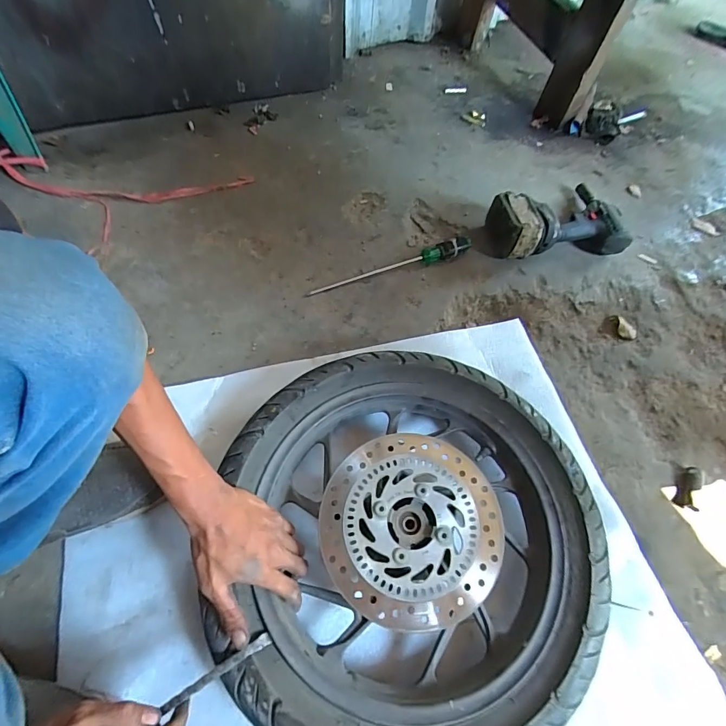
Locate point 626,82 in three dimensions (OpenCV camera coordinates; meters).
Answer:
(0.713, -0.761, 1.118)

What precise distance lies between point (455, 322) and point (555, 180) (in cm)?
46.1

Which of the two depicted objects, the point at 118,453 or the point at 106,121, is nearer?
the point at 118,453

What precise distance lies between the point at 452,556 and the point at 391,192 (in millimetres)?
726

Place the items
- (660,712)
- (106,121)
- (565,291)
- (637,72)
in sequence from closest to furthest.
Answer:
(660,712)
(565,291)
(106,121)
(637,72)

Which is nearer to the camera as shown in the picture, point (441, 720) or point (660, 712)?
point (441, 720)

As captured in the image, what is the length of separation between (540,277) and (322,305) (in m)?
0.424

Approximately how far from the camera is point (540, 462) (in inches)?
21.53

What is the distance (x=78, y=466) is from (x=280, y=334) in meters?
0.396

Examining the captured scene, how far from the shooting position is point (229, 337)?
710 mm

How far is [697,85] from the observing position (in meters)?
1.156

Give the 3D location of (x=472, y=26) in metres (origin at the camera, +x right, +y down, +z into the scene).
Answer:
(0.282, -0.870, 1.066)

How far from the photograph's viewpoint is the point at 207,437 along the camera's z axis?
60.7cm

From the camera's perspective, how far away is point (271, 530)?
47.0 centimetres

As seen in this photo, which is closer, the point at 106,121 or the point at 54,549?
the point at 54,549

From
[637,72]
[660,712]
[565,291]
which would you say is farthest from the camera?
[637,72]

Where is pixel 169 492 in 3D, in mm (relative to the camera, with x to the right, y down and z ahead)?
(-195, 130, 416)

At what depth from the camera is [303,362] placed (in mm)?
674

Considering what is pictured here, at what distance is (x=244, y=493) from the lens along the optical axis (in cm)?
48.5

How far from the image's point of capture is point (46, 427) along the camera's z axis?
9.64 inches

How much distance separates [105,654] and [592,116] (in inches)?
54.50

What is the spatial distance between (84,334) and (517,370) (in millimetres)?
635

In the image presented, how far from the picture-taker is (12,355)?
0.668 ft
